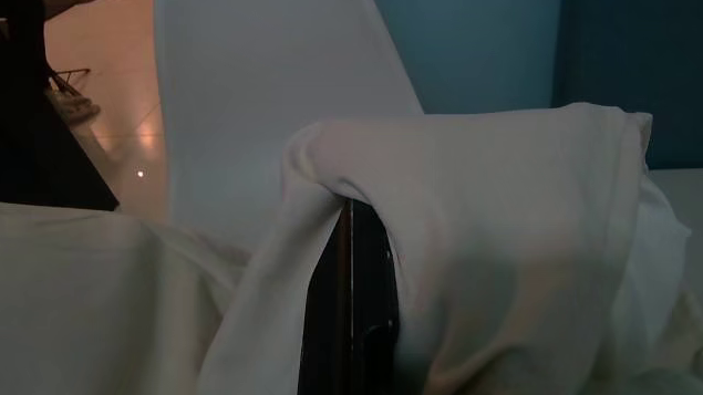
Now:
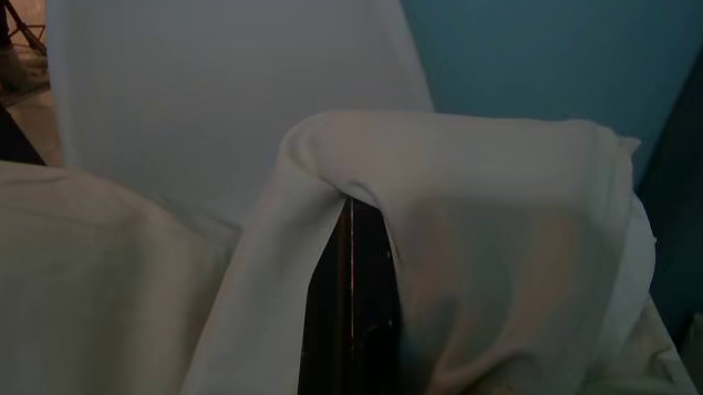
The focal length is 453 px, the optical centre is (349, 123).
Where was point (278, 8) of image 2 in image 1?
[295, 9]
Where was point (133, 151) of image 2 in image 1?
[206, 113]
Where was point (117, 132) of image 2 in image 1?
[196, 101]
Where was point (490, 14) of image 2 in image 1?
[428, 1]
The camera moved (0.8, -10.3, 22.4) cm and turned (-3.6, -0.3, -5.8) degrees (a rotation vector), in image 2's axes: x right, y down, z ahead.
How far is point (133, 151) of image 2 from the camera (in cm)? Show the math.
In image 1: (206, 113)
Lens distortion: small
With the camera's turn undone = (206, 113) rotated by (3.6, 0.3, 5.8) degrees = (211, 70)
Disparity in y = 70 - 151 = -81 px
Pixels from centre = 70 - 123 = -53 px
Depth = (focal length * move down - pixels from centre * move ahead) / disparity = (453 * (-10.3) - (-53) * 22.4) / (-81) = (-4665.9 - (-1187.2)) / (-81) = -3478.7 / (-81) = 42.9 cm
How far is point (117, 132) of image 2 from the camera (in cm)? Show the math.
In image 1: (196, 101)
Lens distortion: small
With the camera's turn undone = (196, 101) rotated by (3.6, 0.3, 5.8) degrees = (202, 57)
Disparity in x = 202 - 117 = 85 px
Pixels from centre = 202 - 349 = -147 px
Depth = (focal length * move right - pixels from centre * move ahead) / disparity = (453 * 0.8 - (-147) * 22.4) / 85 = (362.4 - (-3292.8)) / 85 = 3655.2 / 85 = 43.0 cm
